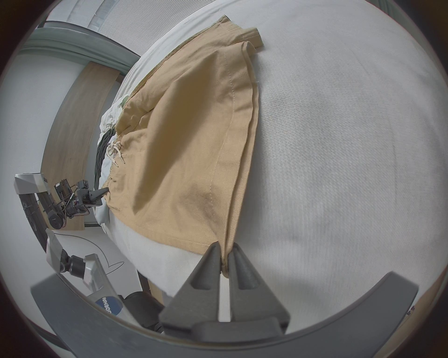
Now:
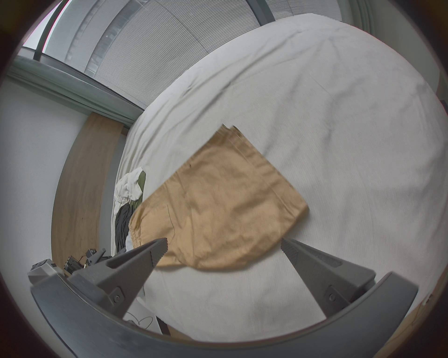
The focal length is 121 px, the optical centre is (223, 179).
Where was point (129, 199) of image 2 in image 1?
[111, 125]
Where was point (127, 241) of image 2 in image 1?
[103, 164]
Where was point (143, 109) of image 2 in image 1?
[140, 55]
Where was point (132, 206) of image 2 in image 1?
[112, 130]
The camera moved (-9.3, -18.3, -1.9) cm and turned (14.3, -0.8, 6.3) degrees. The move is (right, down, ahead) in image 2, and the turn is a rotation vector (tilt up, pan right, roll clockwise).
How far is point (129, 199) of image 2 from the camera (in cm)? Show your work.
In image 1: (111, 125)
Lens distortion: too large to triangulate
Estimated depth ~ 49.7 cm
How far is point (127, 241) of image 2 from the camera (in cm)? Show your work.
In image 1: (103, 164)
Lens distortion: too large to triangulate
Estimated depth ~ 40.9 cm
